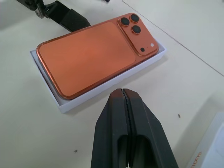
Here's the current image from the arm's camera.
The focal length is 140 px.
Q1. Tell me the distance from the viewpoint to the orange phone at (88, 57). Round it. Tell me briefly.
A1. The z-distance from the camera to the orange phone at (88, 57) is 16 centimetres.

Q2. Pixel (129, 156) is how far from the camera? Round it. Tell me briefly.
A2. Pixel (129, 156) lies at roughly 7 centimetres from the camera.

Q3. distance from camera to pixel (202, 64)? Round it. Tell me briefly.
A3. The distance from the camera to pixel (202, 64) is 24 centimetres.

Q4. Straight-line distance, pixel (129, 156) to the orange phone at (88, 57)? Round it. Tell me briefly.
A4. The Euclidean distance from pixel (129, 156) to the orange phone at (88, 57) measures 12 centimetres.

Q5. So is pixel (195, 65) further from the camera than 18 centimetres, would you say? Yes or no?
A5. Yes.

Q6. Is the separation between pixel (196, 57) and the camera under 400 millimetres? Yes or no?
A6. Yes.

